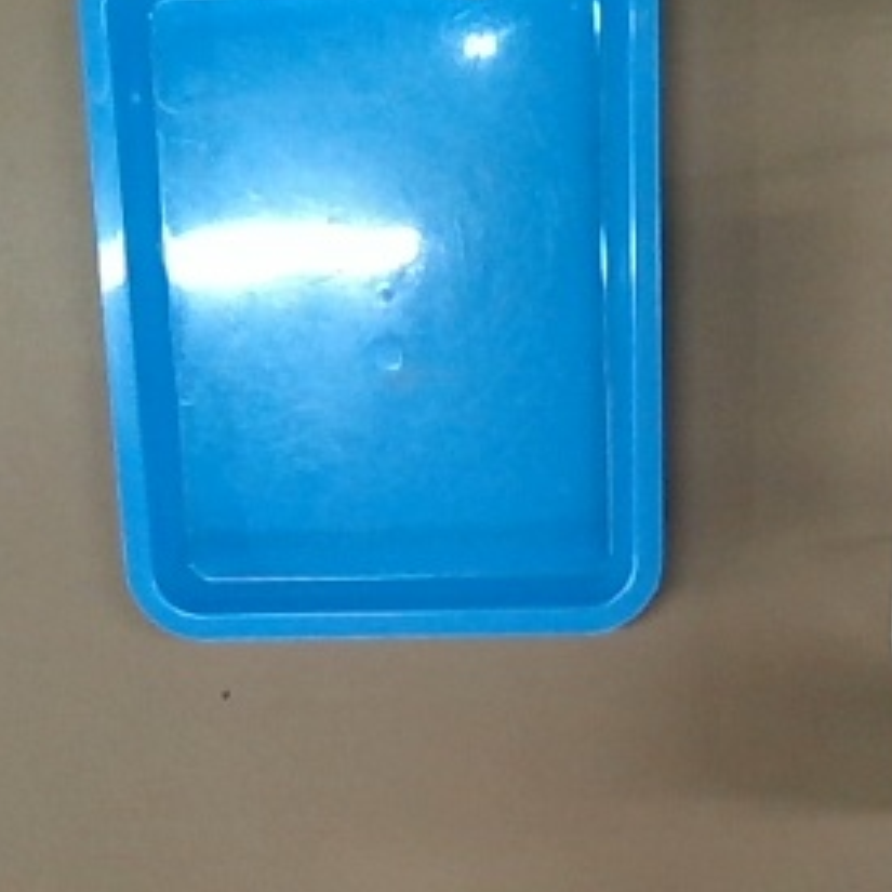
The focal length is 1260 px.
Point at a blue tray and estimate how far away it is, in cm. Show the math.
Position in the image: (371, 128)
Edge pixels: (100, 277), (655, 266)
Size in the image = √((655 − 100)² + (277 − 266)²) = 555 px
Real size ≈ 26.1 cm
Depth = focal length × real size ÷ size in the image = 1260 × 26.1 ÷ 555 = 59.3 cm
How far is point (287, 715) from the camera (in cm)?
66.2
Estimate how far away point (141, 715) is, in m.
0.666
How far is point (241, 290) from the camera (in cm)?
61.8
